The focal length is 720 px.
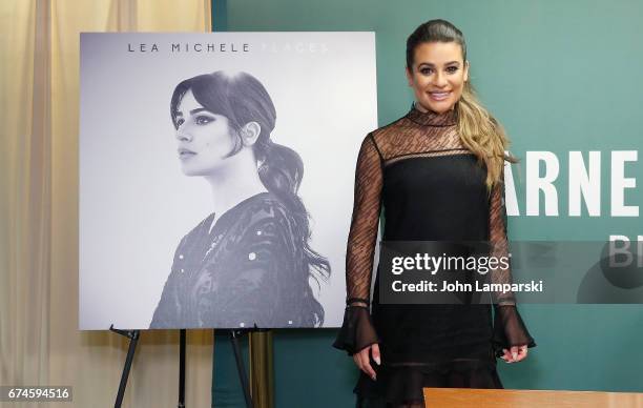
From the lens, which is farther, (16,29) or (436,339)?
(16,29)

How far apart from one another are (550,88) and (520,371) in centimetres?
127

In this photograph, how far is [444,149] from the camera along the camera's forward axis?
273 cm

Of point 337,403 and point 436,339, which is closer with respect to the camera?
point 436,339

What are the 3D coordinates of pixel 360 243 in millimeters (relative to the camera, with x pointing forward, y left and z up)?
(2740, -150, -150)

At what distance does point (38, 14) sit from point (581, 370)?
9.63 feet

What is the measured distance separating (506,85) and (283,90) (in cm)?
103

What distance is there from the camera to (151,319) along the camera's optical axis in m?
2.86

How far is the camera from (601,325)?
3.20 meters

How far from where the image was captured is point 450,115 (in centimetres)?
280

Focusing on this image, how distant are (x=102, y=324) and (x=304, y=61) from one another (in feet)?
4.35

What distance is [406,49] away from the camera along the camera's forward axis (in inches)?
124

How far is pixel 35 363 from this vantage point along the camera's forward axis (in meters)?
3.26

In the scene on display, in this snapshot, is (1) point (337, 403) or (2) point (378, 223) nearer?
(2) point (378, 223)

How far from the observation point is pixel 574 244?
10.5 feet

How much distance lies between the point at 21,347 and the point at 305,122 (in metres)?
1.66

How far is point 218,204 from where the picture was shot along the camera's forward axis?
9.48ft

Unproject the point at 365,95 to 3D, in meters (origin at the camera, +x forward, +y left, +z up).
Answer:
(2.92, -0.18, 0.44)

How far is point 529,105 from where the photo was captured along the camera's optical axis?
3215 millimetres

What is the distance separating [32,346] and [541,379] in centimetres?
230

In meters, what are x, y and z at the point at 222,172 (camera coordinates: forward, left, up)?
(2.89, 0.40, 0.12)
